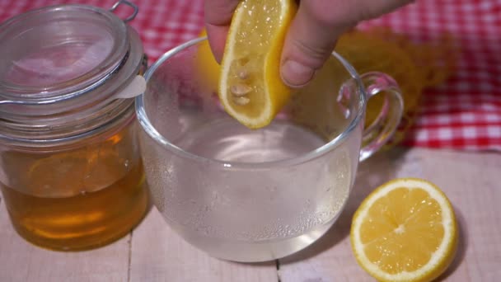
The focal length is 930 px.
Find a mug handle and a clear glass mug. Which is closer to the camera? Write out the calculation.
Mug handle: at (385, 114), depth: about 53.4 cm
Clear glass mug: at (257, 164), depth: about 44.7 cm
Comparison: 44.7 < 53.4
Closer: clear glass mug
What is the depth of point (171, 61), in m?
0.517
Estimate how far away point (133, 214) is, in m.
0.536
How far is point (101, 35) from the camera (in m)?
0.511
